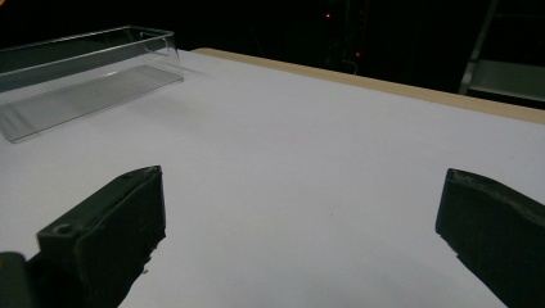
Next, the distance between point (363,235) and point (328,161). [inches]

3.6 inches.

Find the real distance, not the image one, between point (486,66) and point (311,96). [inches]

59.2 inches.

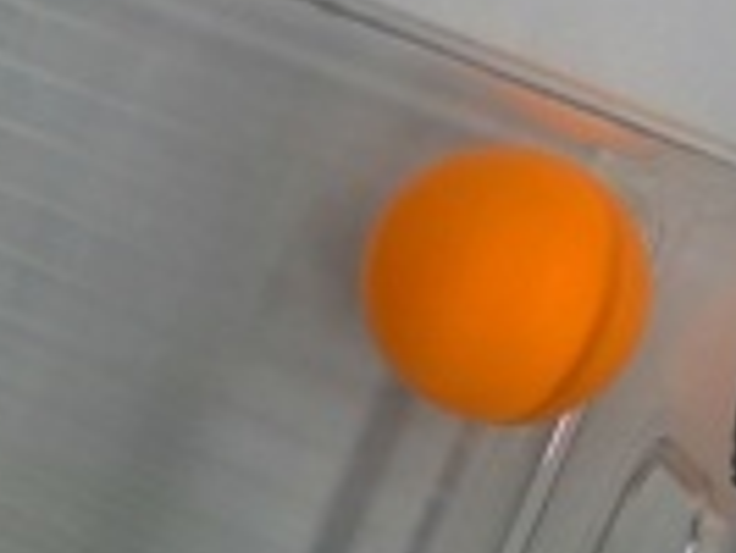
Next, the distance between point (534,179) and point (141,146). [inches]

2.8 inches.

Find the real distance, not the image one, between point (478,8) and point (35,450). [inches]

4.4 inches.

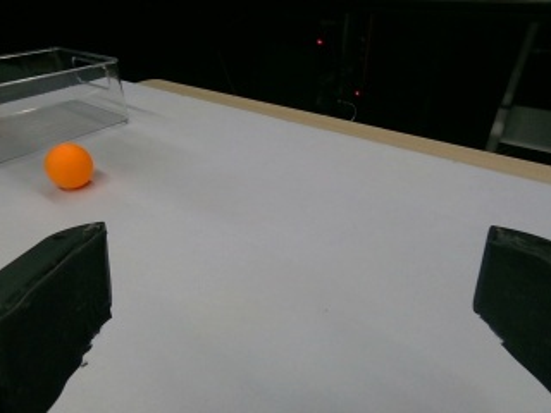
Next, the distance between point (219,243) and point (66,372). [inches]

8.0 inches.

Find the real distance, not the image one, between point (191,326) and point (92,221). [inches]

5.6 inches.

